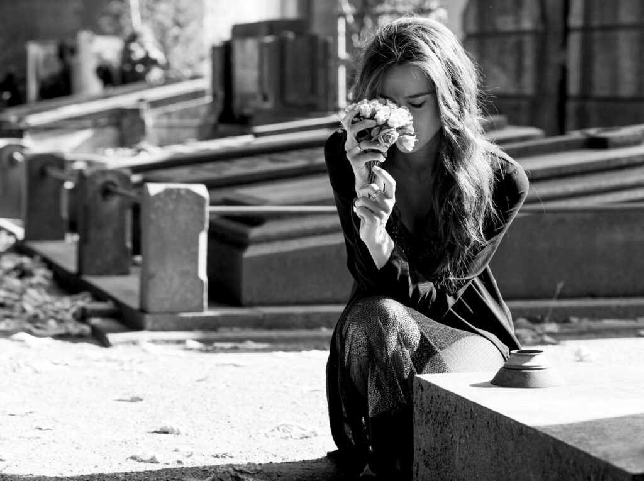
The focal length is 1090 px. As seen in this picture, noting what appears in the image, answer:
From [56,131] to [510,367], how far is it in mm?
16151

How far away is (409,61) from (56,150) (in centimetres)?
754

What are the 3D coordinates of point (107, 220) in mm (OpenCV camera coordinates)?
(-1688, -159, 8570)

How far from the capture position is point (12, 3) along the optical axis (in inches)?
1449

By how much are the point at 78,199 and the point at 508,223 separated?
17.8 ft

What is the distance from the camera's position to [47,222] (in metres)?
11.0

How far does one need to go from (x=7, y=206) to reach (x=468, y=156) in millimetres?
10815

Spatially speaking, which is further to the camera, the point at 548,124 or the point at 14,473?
the point at 548,124

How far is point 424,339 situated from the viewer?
11.9ft

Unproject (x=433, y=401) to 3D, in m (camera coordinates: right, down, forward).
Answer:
(0.35, 0.50, 3.38)

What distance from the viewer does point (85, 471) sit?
13.8ft

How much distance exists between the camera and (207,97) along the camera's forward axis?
63.8 feet

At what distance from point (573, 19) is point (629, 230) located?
15.1ft

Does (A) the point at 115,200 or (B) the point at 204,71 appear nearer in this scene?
(A) the point at 115,200

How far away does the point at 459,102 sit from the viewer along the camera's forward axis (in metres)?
3.86

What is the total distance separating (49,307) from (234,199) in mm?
1597

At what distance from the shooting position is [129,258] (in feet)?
29.0

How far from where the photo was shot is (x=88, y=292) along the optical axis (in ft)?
28.0

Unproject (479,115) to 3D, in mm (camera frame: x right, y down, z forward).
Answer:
(604, -480, 4168)

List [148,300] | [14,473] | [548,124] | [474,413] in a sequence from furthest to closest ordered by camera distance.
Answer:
1. [548,124]
2. [148,300]
3. [14,473]
4. [474,413]

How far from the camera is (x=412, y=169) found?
4.05 metres

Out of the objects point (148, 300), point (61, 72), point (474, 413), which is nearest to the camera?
point (474, 413)

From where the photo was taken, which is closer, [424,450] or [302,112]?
[424,450]
